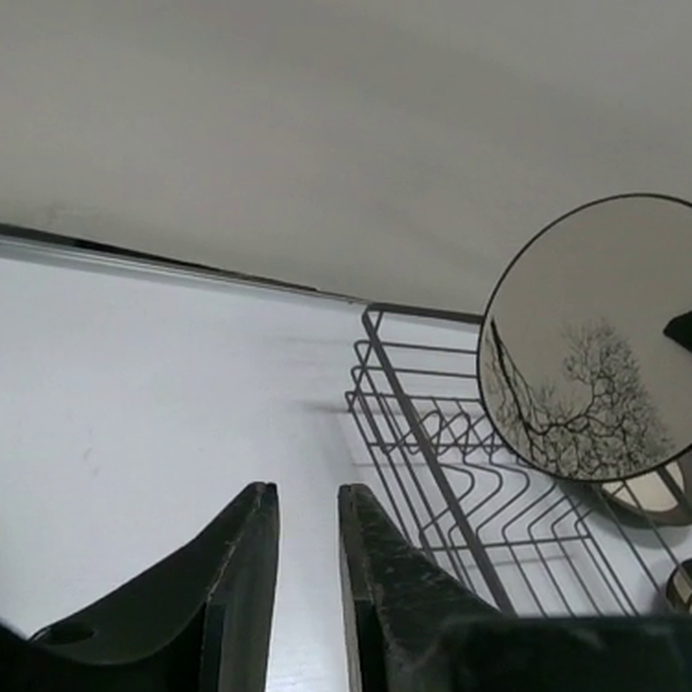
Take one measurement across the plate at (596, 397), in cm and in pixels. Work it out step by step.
True span ≈ 20.6 cm
Edge pixels: (594, 481), (631, 194)
Apparent span = √((631 − 594)² + (481 − 194)²) = 289 px
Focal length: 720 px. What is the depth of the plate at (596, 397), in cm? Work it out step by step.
Depth = focal length × true span ÷ apparent span = 720 × 20.6 ÷ 289 = 51.3 cm
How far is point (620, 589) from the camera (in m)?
0.66
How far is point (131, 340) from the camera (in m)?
0.62
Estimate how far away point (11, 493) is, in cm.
47.7
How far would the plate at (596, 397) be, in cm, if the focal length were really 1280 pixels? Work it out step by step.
Depth = focal length × true span ÷ apparent span = 1280 × 20.6 ÷ 289 = 91.2 cm
